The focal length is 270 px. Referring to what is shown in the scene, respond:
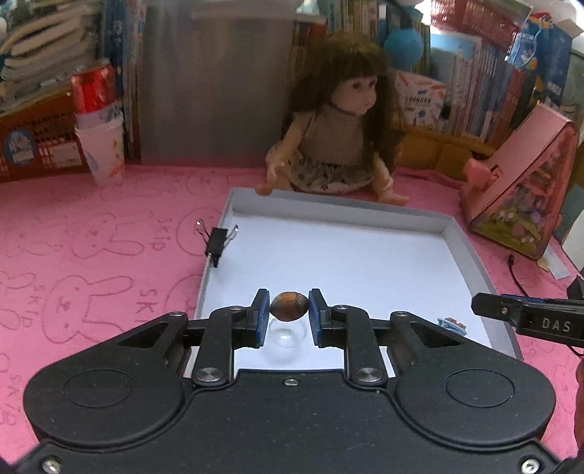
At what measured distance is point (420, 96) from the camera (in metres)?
0.41

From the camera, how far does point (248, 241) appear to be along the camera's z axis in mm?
290

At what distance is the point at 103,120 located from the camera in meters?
0.28

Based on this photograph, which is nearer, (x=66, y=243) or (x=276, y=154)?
(x=66, y=243)

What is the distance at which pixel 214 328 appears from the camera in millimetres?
84

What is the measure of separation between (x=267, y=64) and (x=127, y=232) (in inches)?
12.01

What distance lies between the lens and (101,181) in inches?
13.04

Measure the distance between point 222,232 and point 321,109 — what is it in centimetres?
21.5

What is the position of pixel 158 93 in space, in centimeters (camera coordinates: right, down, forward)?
(-20.3, -20.9, 34.3)

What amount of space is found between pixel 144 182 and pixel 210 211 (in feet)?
0.41

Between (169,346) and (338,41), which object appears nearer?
(169,346)

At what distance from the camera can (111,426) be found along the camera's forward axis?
1.37 inches

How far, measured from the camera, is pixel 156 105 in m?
0.35

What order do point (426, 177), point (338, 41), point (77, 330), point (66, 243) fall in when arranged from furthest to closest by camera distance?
point (426, 177) > point (338, 41) > point (66, 243) > point (77, 330)

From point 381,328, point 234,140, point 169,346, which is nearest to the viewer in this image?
point 169,346

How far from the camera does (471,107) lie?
0.45 metres

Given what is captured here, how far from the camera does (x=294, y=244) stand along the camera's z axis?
0.30 m

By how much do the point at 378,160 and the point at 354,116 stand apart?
3.00 inches

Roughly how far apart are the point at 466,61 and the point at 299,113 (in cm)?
36.4

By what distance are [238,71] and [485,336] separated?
48.1cm

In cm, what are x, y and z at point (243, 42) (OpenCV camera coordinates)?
(-7.0, -27.7, 33.0)

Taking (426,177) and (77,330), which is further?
(426,177)

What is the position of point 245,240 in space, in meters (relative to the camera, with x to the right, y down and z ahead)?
(-0.048, 0.012, 0.290)
